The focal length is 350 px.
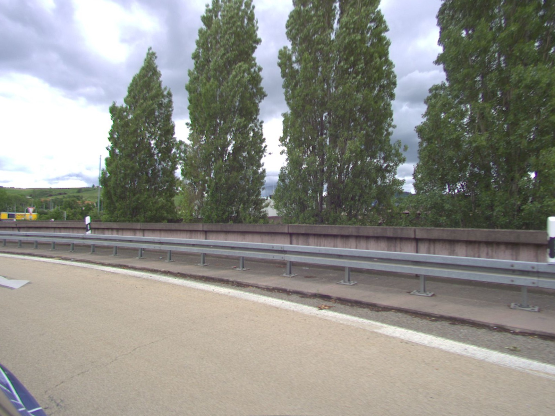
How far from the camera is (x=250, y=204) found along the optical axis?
2268cm

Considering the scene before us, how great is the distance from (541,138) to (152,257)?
11768 millimetres

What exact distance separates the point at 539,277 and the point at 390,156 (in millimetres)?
15563

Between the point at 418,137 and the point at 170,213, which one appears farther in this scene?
the point at 170,213

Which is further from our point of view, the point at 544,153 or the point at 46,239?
the point at 46,239

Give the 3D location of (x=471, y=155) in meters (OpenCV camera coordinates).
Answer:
(6.19, -1.62, 10.97)

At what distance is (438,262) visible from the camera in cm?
502

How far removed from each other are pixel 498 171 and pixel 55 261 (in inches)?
570

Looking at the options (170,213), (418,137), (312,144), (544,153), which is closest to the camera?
(544,153)

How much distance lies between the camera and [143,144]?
2663 centimetres

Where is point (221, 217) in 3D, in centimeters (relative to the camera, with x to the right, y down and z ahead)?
(-355, 61, 2195)

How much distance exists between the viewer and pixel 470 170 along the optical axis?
1083cm

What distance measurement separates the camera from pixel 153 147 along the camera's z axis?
27723 millimetres

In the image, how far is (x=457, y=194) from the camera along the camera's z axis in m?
14.0

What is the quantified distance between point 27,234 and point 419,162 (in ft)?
52.6

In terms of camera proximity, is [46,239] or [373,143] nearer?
[46,239]

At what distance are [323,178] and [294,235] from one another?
9.03m

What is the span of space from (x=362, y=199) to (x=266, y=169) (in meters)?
7.88

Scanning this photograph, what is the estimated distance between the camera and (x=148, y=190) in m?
31.2

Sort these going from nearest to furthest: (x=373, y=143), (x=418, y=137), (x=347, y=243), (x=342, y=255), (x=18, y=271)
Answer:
(x=342, y=255) → (x=347, y=243) → (x=18, y=271) → (x=418, y=137) → (x=373, y=143)

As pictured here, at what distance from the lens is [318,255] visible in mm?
6253

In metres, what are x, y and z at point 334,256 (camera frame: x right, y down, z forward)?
(1.01, 0.82, 6.06)

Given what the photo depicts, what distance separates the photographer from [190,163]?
74.7 ft
